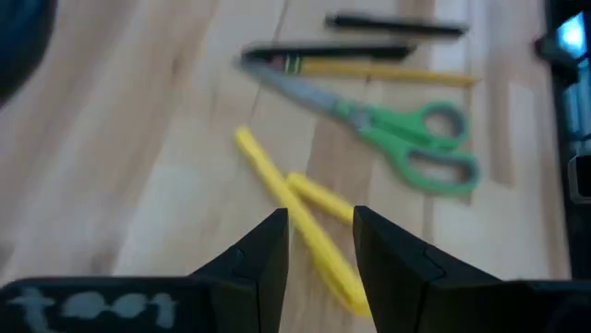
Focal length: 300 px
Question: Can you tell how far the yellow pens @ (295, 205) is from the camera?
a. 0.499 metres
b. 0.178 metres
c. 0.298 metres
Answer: b

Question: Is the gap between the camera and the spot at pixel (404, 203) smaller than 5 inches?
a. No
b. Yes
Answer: a

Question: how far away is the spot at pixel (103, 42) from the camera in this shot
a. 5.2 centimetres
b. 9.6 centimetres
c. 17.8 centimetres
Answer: c

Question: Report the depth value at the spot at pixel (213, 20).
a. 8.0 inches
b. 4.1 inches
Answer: a

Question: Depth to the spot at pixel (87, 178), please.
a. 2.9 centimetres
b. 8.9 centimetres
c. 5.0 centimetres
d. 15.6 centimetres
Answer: d

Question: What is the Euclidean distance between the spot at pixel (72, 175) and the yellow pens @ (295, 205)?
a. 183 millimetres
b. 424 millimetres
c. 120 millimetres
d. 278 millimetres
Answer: c

